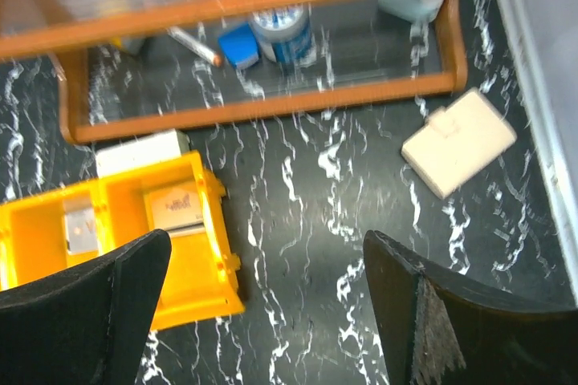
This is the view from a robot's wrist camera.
From the wrist camera view, is the rack at (x=262, y=108) on the gripper's left side? Answer yes or no.
yes
Tell me the along-axis distance from the gripper's tips to the rack at (x=262, y=108). (in centimetres)
about 27.1 centimeters
